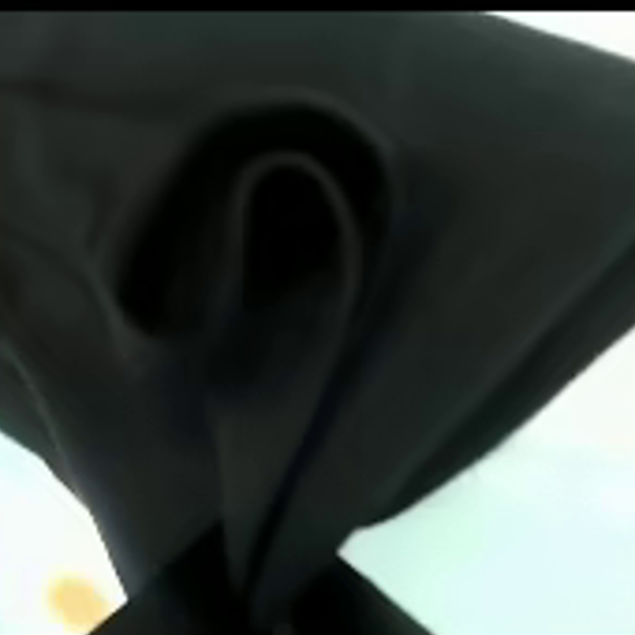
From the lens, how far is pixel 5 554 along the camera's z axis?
42.6 cm

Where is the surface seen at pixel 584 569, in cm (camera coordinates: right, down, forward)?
(9.5, 9.0, 31.0)

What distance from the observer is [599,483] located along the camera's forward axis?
0.298 meters

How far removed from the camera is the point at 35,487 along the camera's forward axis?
401 mm

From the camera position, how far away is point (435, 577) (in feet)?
1.097

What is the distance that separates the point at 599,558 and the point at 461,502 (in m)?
0.050

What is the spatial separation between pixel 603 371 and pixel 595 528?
0.191 ft

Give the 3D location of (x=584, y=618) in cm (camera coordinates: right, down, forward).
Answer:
(9.7, 11.0, 31.6)

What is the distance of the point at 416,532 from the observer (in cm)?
33.1

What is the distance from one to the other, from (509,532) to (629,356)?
0.262 ft

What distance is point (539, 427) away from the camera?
30.1 centimetres

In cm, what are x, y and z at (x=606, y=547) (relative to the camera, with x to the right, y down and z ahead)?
(10.1, 8.1, 30.5)

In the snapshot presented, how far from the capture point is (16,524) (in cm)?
41.5

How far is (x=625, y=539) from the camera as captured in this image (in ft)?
0.988

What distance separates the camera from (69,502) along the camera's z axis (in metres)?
0.395
